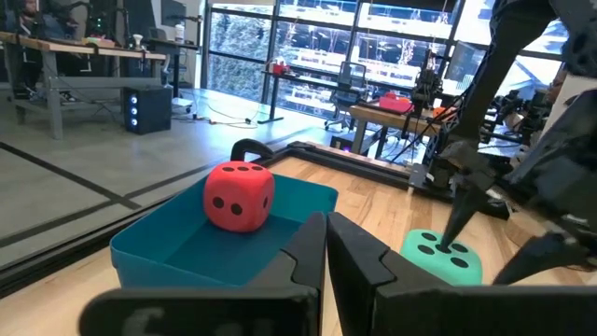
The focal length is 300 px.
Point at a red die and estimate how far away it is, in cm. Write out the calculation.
Pixel: (239, 183)
Endpoints: (233, 230), (243, 162)
Apparent size = √((243 − 233)² + (230 − 162)²) = 69 px
Actual size ≈ 9.8 cm
Depth = focal length × actual size / apparent size = 300 × 9.8 / 69 = 42.6 cm
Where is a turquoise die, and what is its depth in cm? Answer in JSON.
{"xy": [452, 264], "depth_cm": 30.2}
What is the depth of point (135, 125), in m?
3.312
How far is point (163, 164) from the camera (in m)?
2.701
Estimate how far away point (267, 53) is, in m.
4.626
